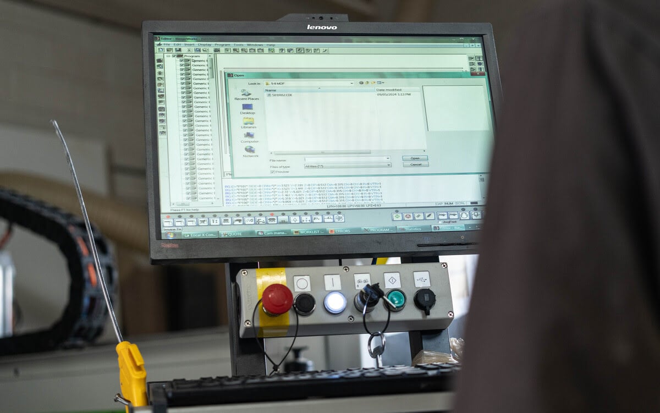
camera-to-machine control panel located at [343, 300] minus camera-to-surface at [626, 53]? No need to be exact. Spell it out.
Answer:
sixty-four centimetres
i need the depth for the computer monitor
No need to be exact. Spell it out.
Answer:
one hundred fifty-seven centimetres
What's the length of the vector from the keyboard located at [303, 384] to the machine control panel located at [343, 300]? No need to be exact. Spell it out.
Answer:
thirty-six centimetres
